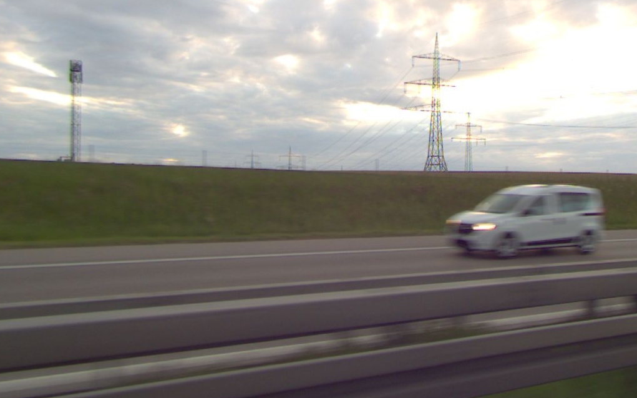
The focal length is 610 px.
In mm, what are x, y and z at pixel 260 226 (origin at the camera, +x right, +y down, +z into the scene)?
(-1882, 869, 21110)

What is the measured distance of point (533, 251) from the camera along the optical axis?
1612cm

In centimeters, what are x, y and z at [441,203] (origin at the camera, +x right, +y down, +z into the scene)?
(579, 18, 2825)

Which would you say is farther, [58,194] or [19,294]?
[58,194]

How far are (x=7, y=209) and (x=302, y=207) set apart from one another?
10087 millimetres

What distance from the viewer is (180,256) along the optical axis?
14.5 m

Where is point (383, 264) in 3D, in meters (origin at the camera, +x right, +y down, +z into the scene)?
(1.46, 1.38, 13.53)

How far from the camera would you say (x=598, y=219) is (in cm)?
1585

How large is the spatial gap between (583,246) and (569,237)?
1.45 feet

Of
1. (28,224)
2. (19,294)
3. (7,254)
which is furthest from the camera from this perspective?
(28,224)

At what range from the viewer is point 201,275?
1184 cm

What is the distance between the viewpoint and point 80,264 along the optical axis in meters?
13.1

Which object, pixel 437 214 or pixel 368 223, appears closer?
pixel 368 223

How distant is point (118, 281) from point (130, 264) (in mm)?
2172

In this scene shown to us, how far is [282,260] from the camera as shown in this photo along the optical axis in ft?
45.6

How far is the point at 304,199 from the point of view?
85.2 ft

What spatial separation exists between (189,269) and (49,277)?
242 cm

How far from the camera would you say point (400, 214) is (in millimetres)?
25039

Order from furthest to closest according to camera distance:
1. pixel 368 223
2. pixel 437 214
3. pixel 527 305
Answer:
pixel 437 214
pixel 368 223
pixel 527 305

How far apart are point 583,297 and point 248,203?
21369mm

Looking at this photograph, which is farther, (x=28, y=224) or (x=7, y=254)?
(x=28, y=224)

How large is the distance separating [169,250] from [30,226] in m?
4.88

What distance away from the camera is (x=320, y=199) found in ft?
84.7
